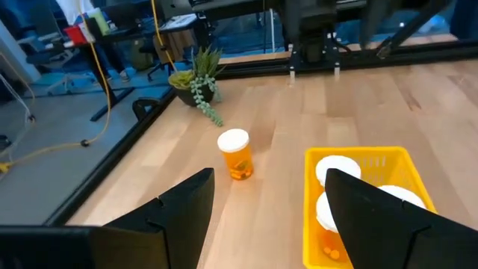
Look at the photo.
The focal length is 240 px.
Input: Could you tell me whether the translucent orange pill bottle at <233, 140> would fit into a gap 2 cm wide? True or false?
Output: false
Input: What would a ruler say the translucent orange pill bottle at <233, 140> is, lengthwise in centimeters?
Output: 7.7 cm
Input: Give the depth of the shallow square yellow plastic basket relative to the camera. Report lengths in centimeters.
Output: 29.5 cm
